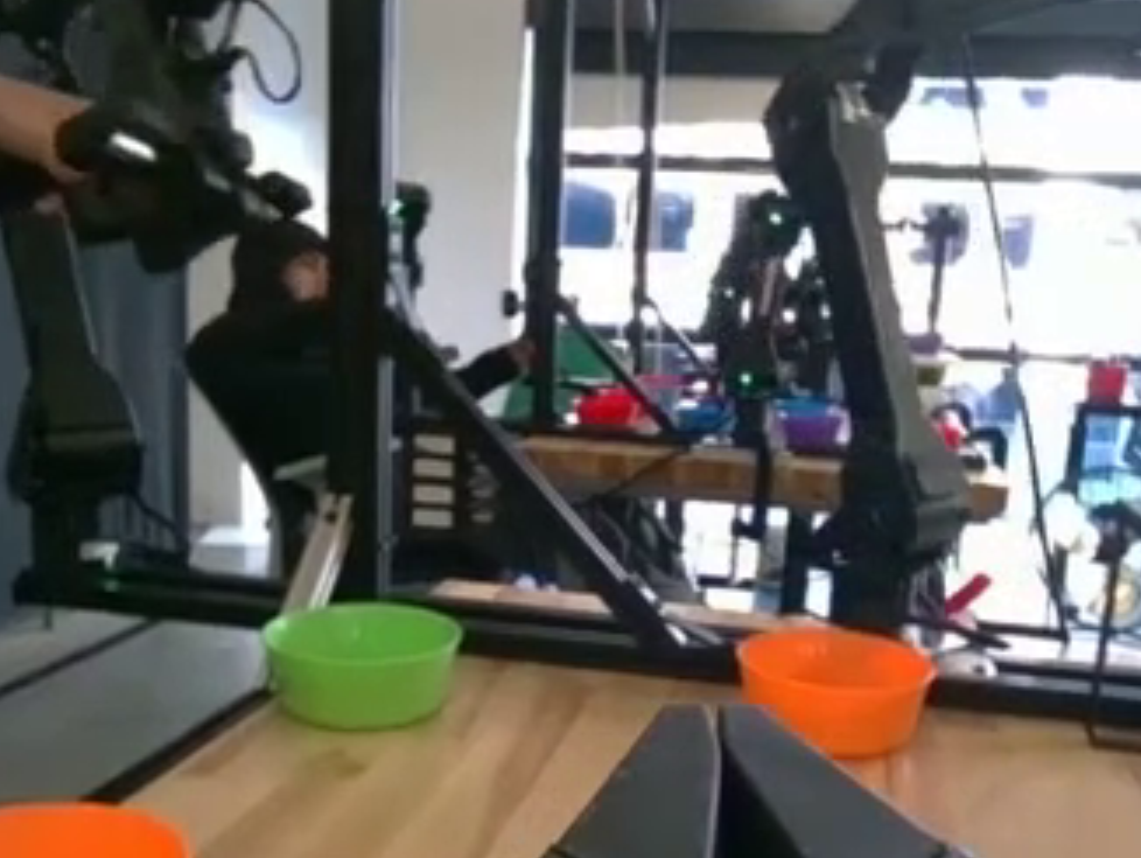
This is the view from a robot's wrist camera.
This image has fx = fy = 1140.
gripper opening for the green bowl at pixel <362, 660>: 10.9 cm.
